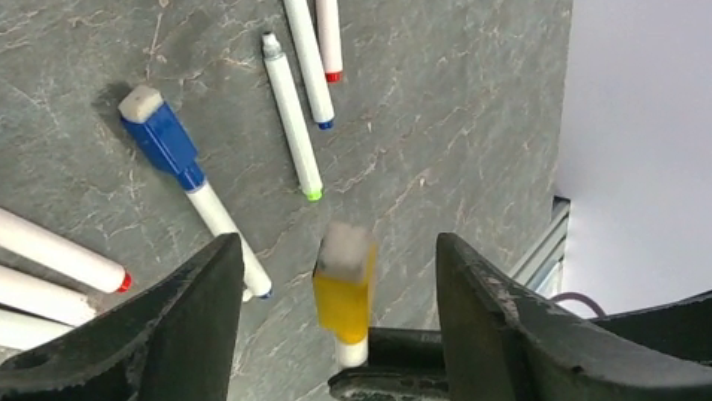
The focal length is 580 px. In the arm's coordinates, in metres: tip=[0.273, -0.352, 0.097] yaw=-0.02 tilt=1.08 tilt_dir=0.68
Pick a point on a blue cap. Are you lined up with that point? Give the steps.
Blue cap: at (163, 139)
Spot straight below the gripper: (129, 187)
Offset right in the image: about 0.006 m
Offset up in the image: about 0.017 m
Image right, in the arm's axes = (cos(yaw), sin(yaw)) = (cos(-0.02), sin(-0.02)) = (1.000, -0.020)
Image up, in the arm's axes = (-sin(yaw), cos(yaw)) = (0.020, 1.000)
Move = offset right * image right + offset up * image up = 0.006 * (1.000, -0.020) + 0.017 * (0.020, 1.000) = (0.006, 0.017) m
Goal = tip + move = (0.273, -0.352) + (0.006, 0.017) = (0.279, -0.335) m
Length of the move = sqrt(0.006^2 + 0.017^2) = 0.018 m
Lined up (within 0.02 m)? 0.018 < 0.02, so yes
